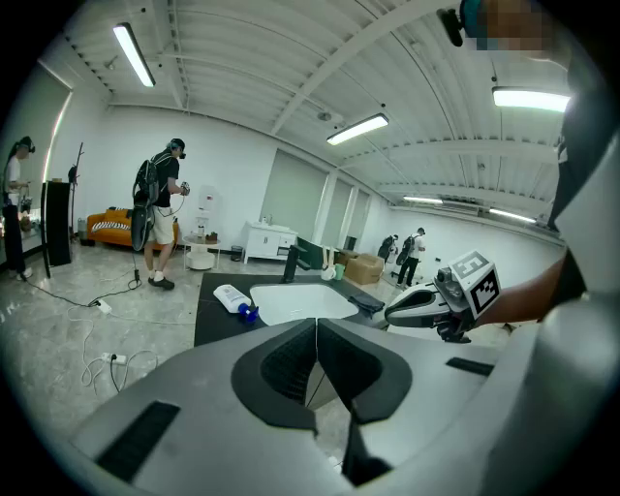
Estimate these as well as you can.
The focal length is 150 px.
Input: In this picture, how far from the camera is the bottle at pixel 231,299 (inches)? Just the number.
Output: 14.9
Input: Estimate the real-world distance between the point at 193,310 and the sink at pixel 301,301. In inches, please. Just the number.
Output: 51.2
Input: what depth is the point at 219,263 at
In inches, please. Just the number.
Output: 92.3
